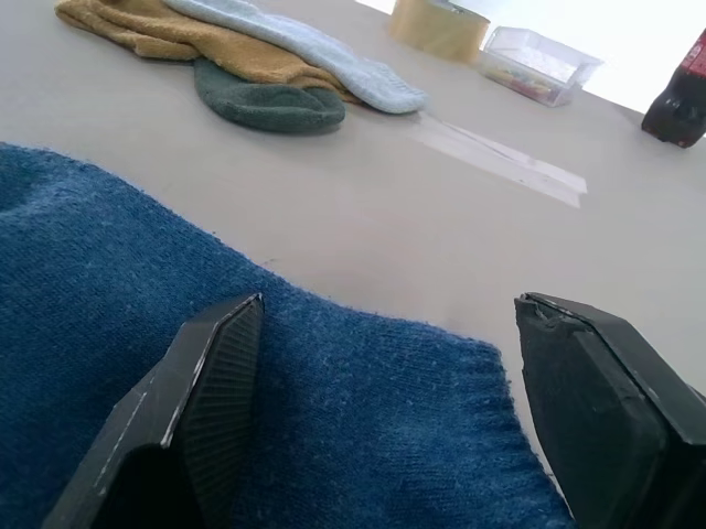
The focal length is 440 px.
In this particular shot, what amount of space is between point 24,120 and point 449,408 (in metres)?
0.17

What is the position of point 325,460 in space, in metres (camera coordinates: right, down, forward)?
(-0.004, 0.038, 0.085)

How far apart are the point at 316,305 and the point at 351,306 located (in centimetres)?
1.8

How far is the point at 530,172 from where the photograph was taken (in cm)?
26.5

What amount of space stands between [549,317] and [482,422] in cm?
2.7

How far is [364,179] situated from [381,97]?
0.10 meters

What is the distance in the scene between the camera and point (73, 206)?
98mm

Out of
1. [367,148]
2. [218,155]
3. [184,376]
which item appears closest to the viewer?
[184,376]

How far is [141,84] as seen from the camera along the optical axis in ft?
0.66

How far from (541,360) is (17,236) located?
11.1 cm

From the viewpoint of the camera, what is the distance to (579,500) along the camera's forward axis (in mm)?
70

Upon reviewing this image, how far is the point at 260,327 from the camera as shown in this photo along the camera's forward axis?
0.332 ft

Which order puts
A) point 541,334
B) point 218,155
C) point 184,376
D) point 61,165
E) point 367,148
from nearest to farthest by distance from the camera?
1. point 184,376
2. point 541,334
3. point 61,165
4. point 218,155
5. point 367,148

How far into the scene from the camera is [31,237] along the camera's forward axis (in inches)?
3.52

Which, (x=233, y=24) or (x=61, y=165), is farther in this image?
(x=233, y=24)

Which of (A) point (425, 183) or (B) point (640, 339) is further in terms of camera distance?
(A) point (425, 183)

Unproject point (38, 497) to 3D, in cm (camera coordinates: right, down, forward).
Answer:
(-5.0, 3.8, 7.0)

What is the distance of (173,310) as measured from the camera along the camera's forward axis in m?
0.10

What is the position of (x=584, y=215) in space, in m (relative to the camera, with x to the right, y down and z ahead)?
(0.130, -0.027, 0.237)

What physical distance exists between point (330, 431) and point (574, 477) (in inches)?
1.75

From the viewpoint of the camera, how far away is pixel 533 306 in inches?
3.86

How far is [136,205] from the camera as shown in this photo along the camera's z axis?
0.361ft

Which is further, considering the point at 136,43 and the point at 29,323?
the point at 136,43
